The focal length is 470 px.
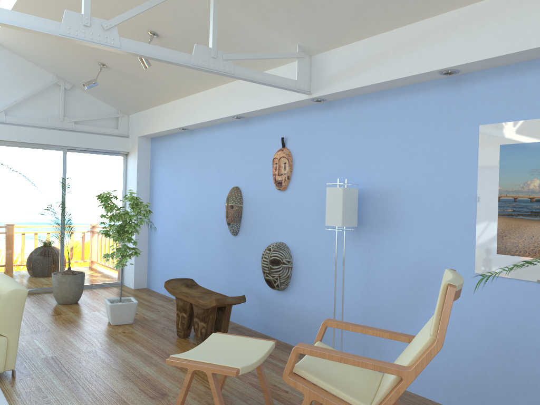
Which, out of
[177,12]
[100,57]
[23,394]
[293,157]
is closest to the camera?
[23,394]

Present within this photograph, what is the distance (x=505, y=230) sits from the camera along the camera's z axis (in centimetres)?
282

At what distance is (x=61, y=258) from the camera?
646cm

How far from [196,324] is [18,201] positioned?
135 inches

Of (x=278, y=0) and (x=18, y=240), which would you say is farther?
(x=18, y=240)

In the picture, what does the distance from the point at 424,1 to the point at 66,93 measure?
17.1 feet

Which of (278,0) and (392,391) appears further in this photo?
(278,0)

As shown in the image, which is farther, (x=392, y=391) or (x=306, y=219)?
(x=306, y=219)

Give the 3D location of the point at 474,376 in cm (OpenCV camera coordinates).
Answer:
(130, 110, 296)

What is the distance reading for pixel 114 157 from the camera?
6.95 m

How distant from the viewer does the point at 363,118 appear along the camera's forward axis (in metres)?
3.72

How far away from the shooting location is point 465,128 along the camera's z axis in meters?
3.05

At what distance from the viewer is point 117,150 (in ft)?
22.5

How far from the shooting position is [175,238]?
20.3 feet

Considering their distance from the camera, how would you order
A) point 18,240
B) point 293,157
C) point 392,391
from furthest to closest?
point 18,240, point 293,157, point 392,391

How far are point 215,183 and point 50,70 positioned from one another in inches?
114

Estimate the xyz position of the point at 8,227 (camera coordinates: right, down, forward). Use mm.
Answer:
(-3391, 324, 6057)

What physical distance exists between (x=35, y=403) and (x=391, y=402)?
87.8 inches

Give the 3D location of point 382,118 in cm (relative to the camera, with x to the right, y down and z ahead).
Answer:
(86, -64, 357)

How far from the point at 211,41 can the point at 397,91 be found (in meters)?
1.41

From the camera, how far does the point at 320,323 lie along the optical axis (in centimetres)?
404

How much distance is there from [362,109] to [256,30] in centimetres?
108

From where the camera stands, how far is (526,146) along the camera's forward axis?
2742 millimetres
